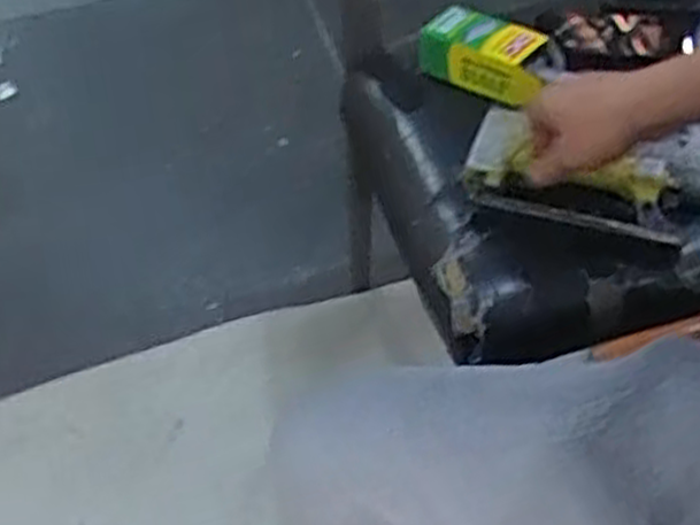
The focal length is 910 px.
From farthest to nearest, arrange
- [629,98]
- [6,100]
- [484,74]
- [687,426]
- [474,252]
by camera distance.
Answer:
[6,100], [484,74], [474,252], [629,98], [687,426]

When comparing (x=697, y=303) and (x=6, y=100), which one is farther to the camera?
(x=6, y=100)

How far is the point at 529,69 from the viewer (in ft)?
2.945

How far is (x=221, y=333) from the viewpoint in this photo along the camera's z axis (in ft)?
4.302

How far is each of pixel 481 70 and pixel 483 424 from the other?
1.501 feet

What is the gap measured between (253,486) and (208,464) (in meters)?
0.070

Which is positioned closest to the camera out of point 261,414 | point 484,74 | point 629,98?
point 629,98

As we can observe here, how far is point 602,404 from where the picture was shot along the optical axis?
0.520 m

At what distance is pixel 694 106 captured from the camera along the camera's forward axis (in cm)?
61.3

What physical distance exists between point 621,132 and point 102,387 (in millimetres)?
850

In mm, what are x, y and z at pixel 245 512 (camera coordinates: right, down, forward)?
(-128, 306, 1132)

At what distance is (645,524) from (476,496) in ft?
0.303

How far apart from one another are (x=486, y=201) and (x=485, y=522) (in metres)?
0.332

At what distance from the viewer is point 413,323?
4.211ft

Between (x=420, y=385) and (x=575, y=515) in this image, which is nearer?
(x=575, y=515)

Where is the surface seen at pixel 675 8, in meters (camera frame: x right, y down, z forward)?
(0.343, -0.267, 0.952)

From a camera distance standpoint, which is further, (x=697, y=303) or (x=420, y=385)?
(x=697, y=303)

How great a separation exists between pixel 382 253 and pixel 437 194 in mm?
448

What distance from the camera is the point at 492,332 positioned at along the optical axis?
752mm

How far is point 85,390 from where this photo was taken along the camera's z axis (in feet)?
4.099

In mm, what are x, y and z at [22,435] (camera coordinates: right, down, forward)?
(-431, 228, 1215)

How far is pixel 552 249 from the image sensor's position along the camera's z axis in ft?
2.515

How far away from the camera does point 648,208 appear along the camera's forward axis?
2.459 ft
